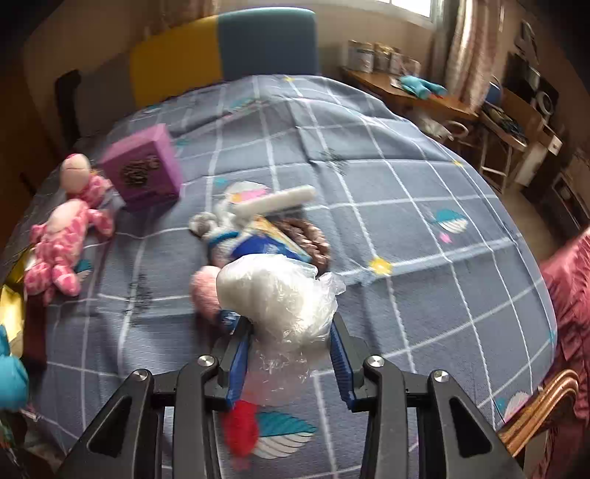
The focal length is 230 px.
1. Distance from the tissue pack seen at <266, 247> to the purple box seen at <144, 173> (metres)? Format: JSON
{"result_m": 0.226}
2. Compared to the red sock seen at <242, 424>, how much farther from the lens is the pink towel roll seen at <205, 291> (metres)? Format: JSON
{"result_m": 0.065}
3. Please tell me the depth of the tissue pack seen at <266, 247> as seen from the camera. (Unit: metres) Format: JSON
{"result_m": 0.217}
4. Ranking the white bag seen at <280, 295> and the scrunchie seen at <310, 240> by distance from the camera, which comes out farther? Format: JSON
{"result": "scrunchie"}
5. Straight-line distance, the white bag seen at <280, 295> to the stuffed animal seen at <221, 221> (metres)? Format: JSON
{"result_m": 0.191}
